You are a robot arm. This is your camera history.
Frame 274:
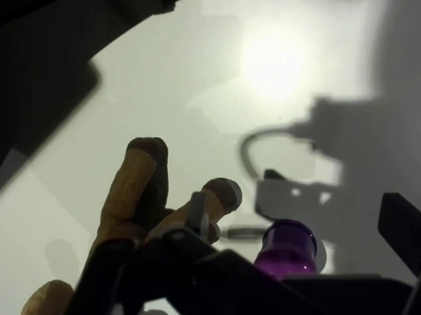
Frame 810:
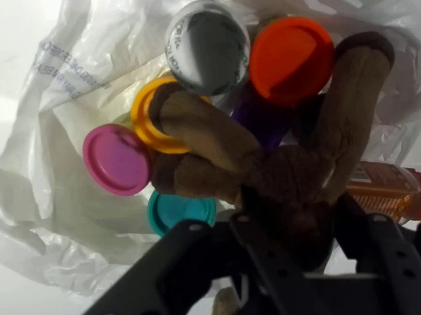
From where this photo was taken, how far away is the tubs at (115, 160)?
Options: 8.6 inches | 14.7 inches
8.6 inches
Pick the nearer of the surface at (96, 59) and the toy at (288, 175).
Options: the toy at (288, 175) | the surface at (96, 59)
the toy at (288, 175)
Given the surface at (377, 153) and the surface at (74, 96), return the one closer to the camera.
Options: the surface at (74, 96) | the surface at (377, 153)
the surface at (74, 96)
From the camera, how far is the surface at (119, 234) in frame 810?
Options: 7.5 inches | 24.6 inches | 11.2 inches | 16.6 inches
11.2 inches
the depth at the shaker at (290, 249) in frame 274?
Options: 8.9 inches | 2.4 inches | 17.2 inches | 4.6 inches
8.9 inches
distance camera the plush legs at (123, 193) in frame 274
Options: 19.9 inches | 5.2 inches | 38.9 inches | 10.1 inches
10.1 inches
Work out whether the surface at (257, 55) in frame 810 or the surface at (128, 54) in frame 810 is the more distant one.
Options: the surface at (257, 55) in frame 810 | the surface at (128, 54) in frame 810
the surface at (128, 54) in frame 810
